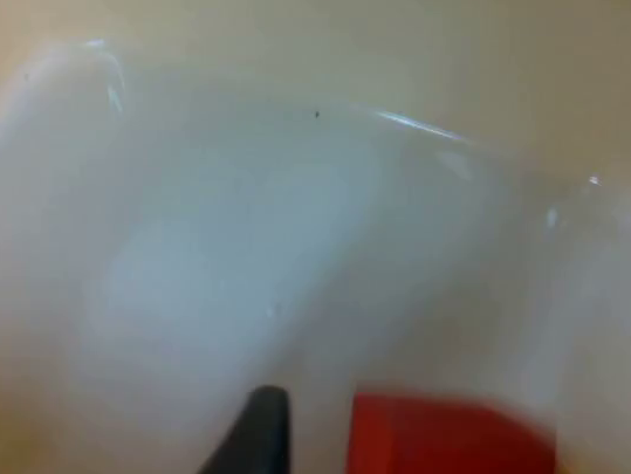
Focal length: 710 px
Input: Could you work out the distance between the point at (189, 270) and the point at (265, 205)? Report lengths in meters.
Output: 0.045 m
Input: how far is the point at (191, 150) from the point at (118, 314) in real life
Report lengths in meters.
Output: 0.083 m
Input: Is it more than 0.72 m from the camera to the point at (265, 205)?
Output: No
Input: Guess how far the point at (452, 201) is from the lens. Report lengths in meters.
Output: 0.319 m
